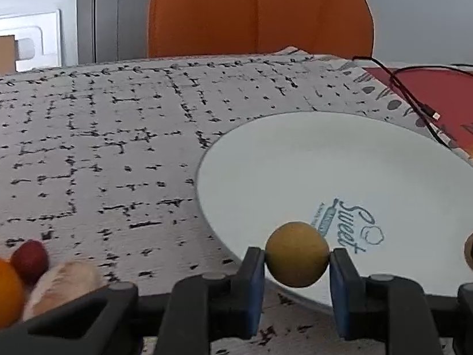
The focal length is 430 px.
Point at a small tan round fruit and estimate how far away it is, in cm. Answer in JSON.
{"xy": [295, 249], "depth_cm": 14.0}
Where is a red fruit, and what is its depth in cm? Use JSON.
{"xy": [31, 259], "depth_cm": 19.2}
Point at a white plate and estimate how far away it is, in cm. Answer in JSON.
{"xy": [384, 194], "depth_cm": 31.5}
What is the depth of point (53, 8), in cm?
136.0
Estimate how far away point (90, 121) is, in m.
0.348
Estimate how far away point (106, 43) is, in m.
1.530
